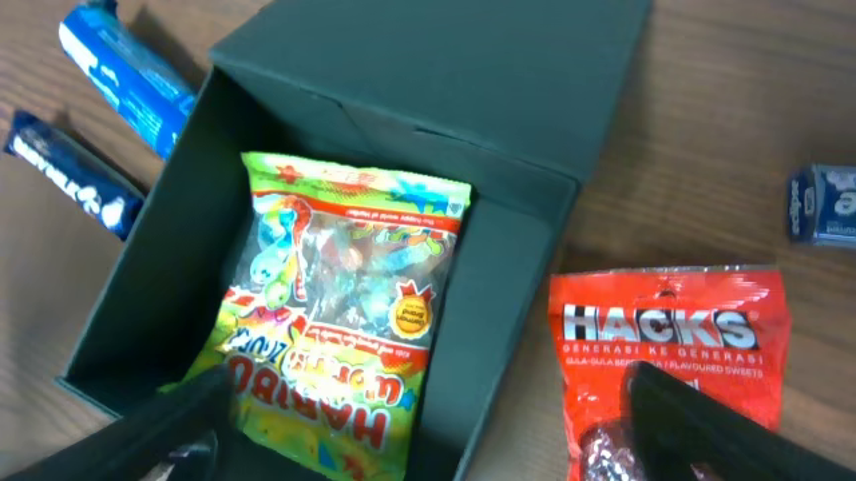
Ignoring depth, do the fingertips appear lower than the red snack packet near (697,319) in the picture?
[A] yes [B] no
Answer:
[A] yes
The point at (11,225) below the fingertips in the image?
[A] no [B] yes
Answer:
[A] no
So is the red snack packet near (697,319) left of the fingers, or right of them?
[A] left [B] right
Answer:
[B] right
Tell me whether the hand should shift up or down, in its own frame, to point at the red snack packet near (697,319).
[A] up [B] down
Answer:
[B] down
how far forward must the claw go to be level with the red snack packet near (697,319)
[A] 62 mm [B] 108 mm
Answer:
[B] 108 mm
